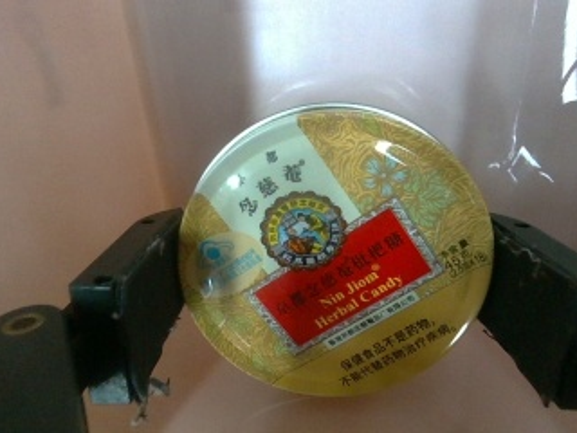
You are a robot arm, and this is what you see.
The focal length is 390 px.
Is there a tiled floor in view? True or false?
False.
